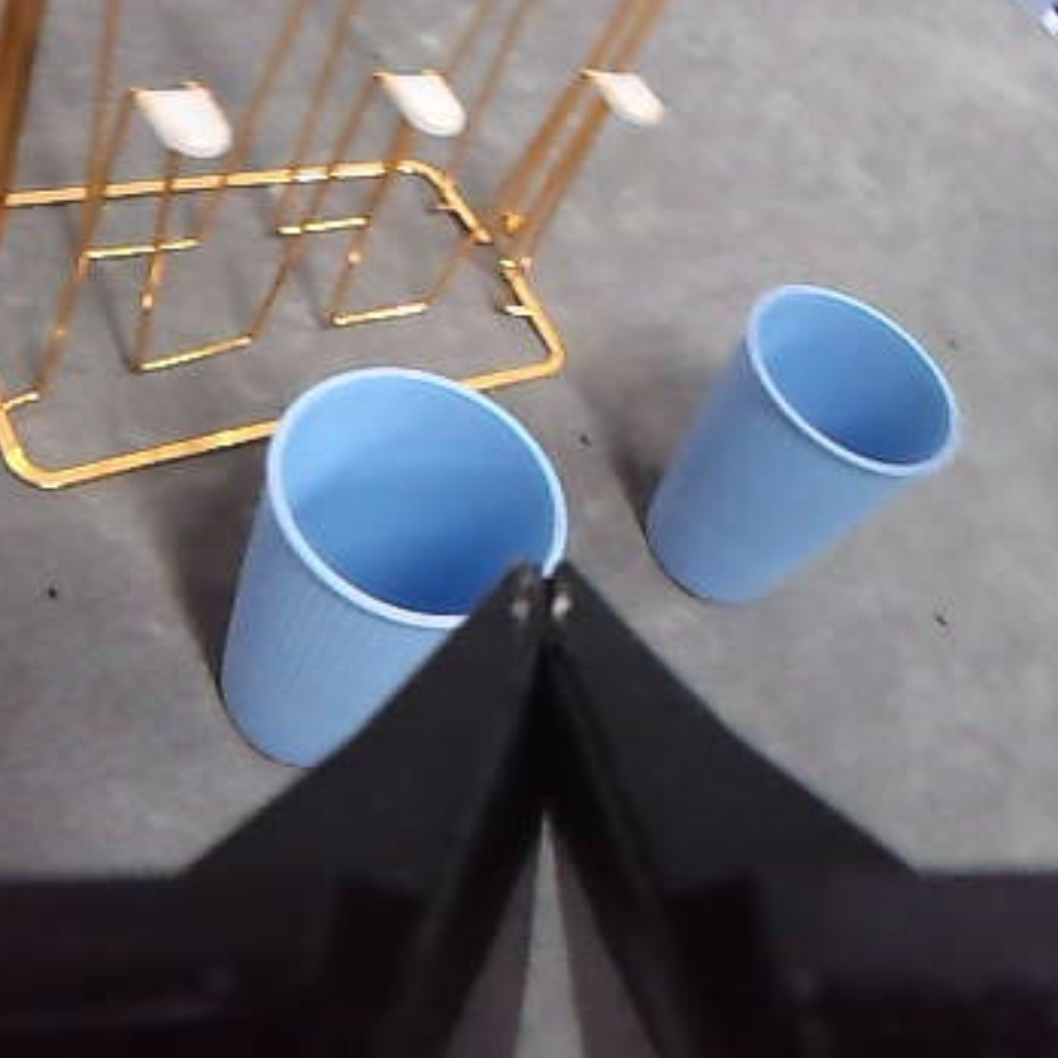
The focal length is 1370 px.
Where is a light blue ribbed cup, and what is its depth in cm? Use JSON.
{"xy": [407, 489], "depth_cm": 41.5}
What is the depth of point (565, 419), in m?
0.56
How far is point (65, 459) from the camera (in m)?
0.45
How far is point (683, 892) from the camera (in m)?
0.07
